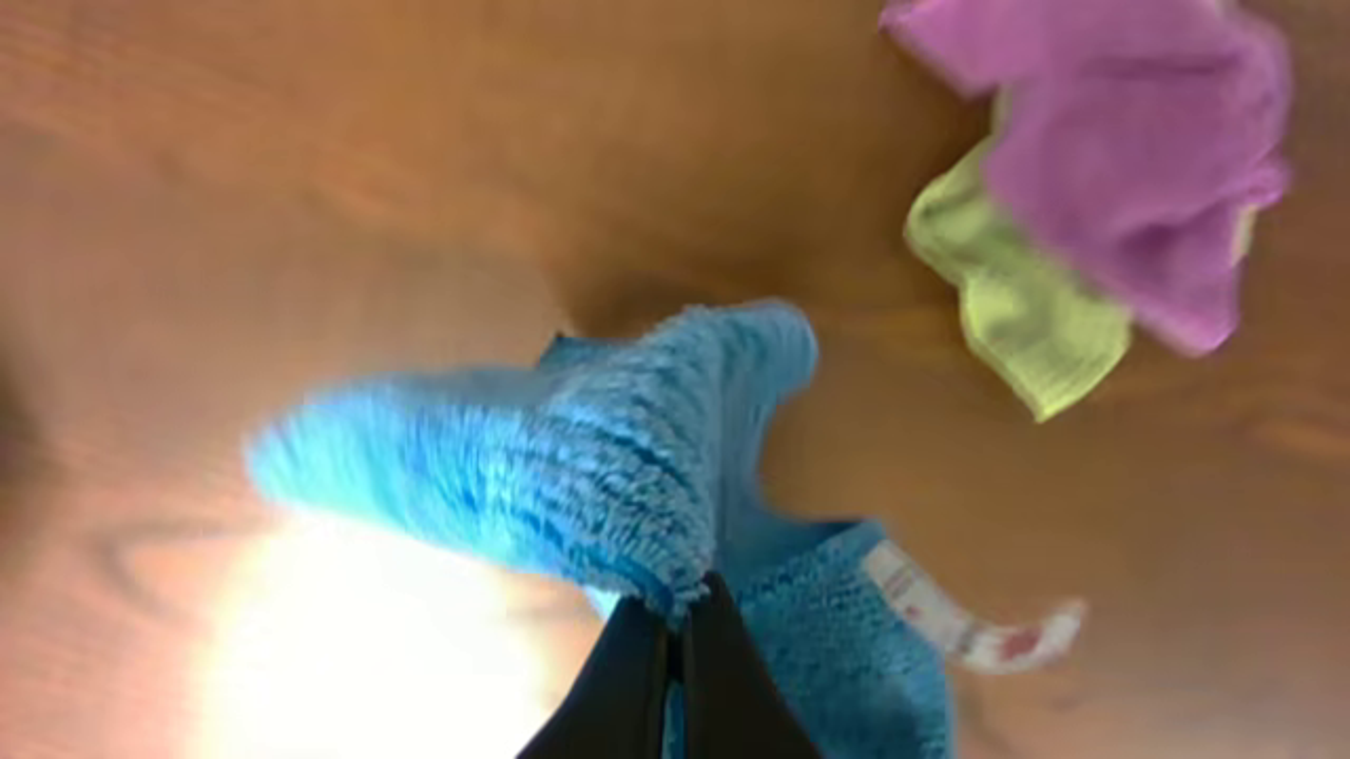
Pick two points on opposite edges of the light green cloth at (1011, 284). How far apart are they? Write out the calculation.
Physical span ≈ 14.0 cm
Edge pixels: (928, 185), (1095, 384)
Apparent span = √((1095 − 928)² + (384 − 185)²) = 260 px
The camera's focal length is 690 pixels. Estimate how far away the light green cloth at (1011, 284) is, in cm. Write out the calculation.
Distance from the camera = focal length × physical span / apparent span = 690 × 14.0 / 260 = 37.2 cm
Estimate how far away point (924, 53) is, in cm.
39.7
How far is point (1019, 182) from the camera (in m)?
0.355
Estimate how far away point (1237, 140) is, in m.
0.334
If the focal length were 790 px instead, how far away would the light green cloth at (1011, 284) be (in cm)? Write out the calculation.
Distance from the camera = focal length × physical span / apparent span = 790 × 14.0 / 260 = 42.5 cm
